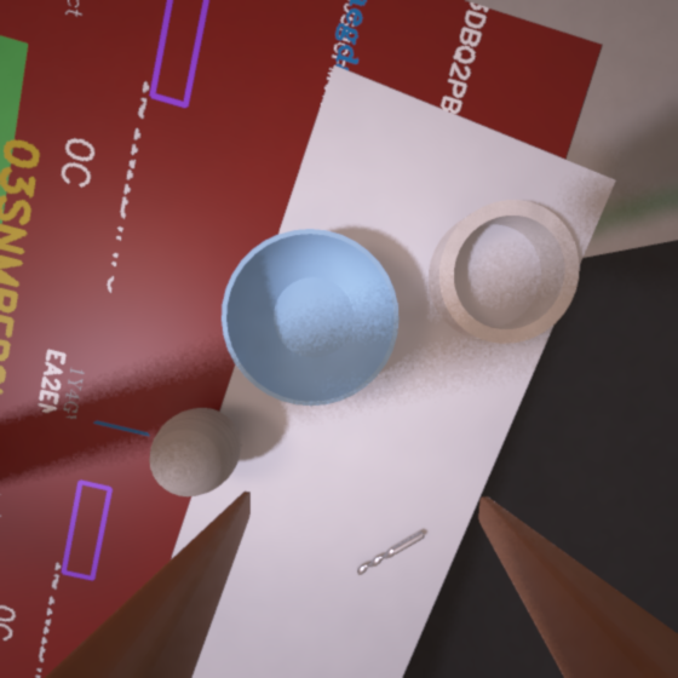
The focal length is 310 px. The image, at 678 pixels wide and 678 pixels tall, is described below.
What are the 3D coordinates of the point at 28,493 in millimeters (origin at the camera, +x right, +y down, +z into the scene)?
(-245, 122, 244)

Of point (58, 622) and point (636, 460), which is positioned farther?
point (636, 460)

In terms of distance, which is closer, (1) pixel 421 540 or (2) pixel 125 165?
(2) pixel 125 165

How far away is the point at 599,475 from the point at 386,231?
57.6cm

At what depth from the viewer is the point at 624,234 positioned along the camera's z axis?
86.8 centimetres

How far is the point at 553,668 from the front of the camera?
1.662 feet

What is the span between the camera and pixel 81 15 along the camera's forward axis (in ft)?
0.685

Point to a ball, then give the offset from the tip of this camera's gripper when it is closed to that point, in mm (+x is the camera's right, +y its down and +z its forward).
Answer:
(195, 452), offset (-95, 16, 89)

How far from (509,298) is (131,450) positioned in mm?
315

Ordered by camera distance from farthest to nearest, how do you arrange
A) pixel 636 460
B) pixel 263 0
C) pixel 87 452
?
pixel 636 460 → pixel 87 452 → pixel 263 0

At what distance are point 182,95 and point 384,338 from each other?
0.219 meters

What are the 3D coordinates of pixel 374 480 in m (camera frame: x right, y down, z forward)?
(0.029, 0.113, 0.249)

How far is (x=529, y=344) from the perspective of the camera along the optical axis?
0.786 feet

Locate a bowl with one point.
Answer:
(310,317)

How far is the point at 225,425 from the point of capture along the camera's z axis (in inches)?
8.20

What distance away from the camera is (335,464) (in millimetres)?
247

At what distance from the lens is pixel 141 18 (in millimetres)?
210

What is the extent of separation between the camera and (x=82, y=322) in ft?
0.757

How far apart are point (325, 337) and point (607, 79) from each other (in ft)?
3.805
